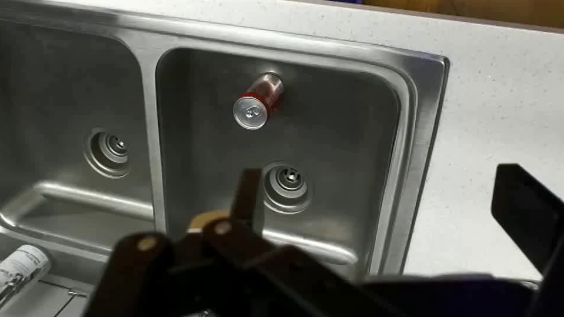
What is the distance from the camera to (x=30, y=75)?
2.820ft

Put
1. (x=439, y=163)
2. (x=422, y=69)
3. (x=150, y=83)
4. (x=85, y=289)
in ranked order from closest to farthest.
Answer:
(x=422, y=69) → (x=439, y=163) → (x=150, y=83) → (x=85, y=289)

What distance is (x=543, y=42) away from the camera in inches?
19.00

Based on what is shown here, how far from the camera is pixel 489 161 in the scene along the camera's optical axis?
557 millimetres

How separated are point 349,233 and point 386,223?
7.72 inches

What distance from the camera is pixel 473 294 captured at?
0.094m

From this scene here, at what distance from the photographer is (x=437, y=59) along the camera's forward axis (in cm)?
51.1

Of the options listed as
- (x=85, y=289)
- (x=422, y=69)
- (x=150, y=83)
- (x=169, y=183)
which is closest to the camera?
(x=422, y=69)

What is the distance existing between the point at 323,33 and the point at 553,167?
34.2 cm

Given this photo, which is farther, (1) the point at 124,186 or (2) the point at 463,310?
(1) the point at 124,186

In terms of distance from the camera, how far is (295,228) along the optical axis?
85.2 cm

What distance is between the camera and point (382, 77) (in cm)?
54.3

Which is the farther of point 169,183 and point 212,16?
point 169,183

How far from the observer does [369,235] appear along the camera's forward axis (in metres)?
0.676

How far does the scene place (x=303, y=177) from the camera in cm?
79.8

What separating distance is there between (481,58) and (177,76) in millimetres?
446

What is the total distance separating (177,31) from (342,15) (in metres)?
0.224

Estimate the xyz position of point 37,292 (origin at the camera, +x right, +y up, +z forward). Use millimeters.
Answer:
(-507, -277, 930)

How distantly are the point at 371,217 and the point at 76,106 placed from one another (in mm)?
611

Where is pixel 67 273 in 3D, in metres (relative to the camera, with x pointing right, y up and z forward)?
(-0.432, -0.232, 0.896)

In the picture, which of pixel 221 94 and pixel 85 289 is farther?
pixel 85 289

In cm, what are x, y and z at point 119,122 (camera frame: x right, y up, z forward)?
(-31.7, 7.1, 85.3)

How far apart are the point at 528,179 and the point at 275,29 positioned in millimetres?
455
